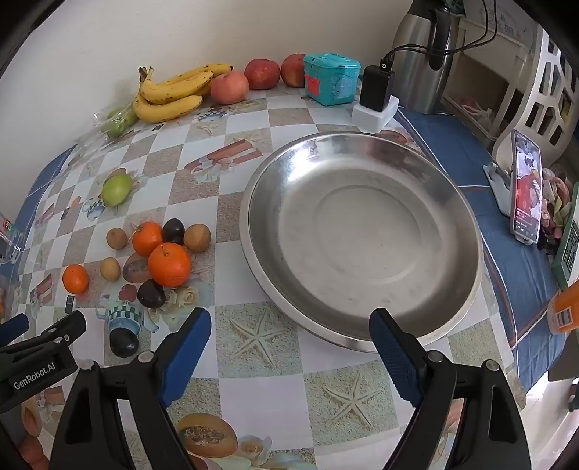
how far away is pixel (212,209) from the pan @ (359,236)
Answer: 15.2 cm
Say which is more distant from the camera: pixel (239,310) or the pan @ (359,236).
Answer: the pan @ (359,236)
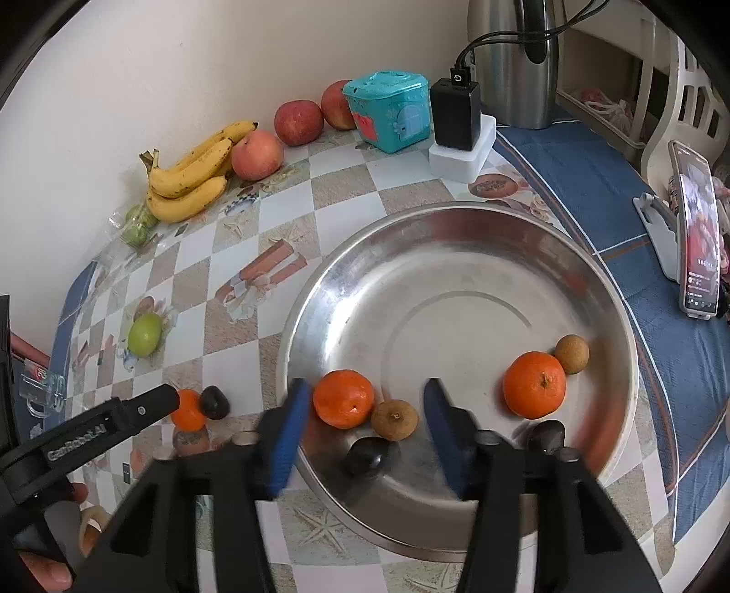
how far away is pixel (312,428) from the orange @ (343,398)
Answer: 3.0 cm
Say which is more distant from the camera: the steel plate @ (456,274) or the brown fruit @ (395,420).
Answer: the steel plate
